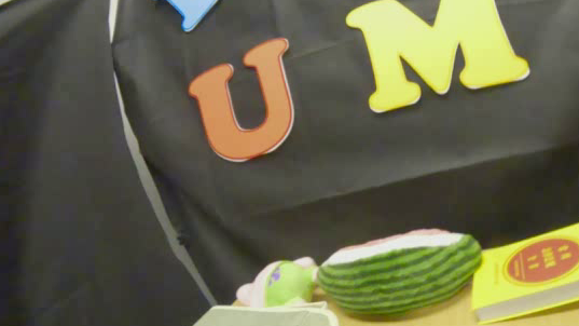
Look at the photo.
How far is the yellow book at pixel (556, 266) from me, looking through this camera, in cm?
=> 40.2 centimeters.
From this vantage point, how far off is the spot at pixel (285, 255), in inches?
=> 38.5 inches.
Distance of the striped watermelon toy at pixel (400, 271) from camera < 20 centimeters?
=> Nope.
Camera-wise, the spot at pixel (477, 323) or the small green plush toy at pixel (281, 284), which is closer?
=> The spot at pixel (477, 323).
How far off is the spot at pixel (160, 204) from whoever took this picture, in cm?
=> 116.6 centimeters.
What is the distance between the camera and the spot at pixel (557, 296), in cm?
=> 36.0 centimeters.
